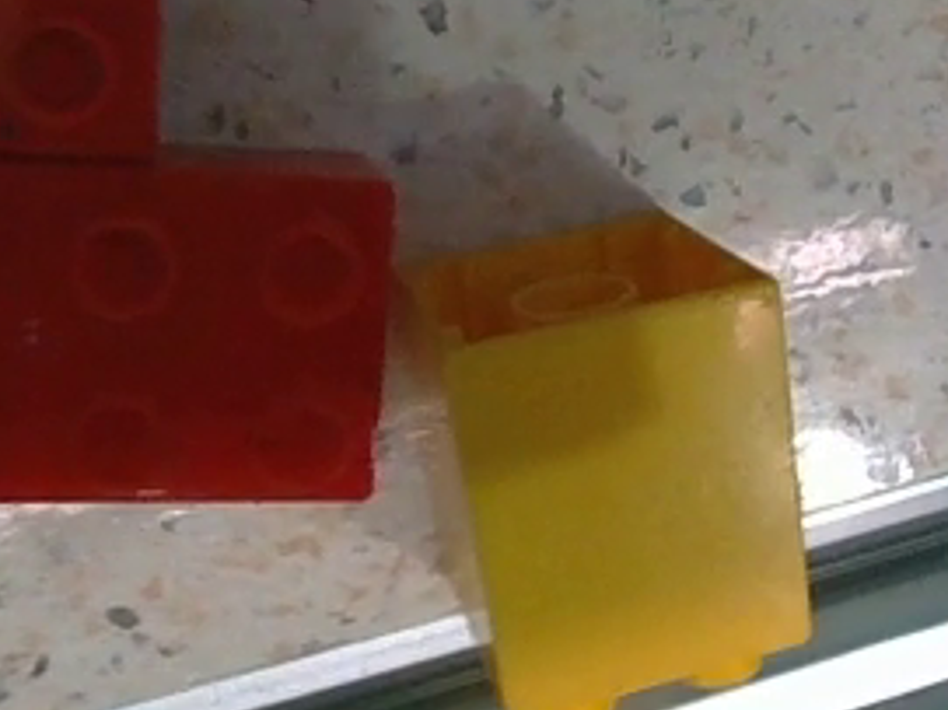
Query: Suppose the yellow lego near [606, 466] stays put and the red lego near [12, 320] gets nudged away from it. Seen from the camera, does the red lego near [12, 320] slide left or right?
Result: left
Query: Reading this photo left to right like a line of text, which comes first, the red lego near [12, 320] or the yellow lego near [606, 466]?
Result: the red lego
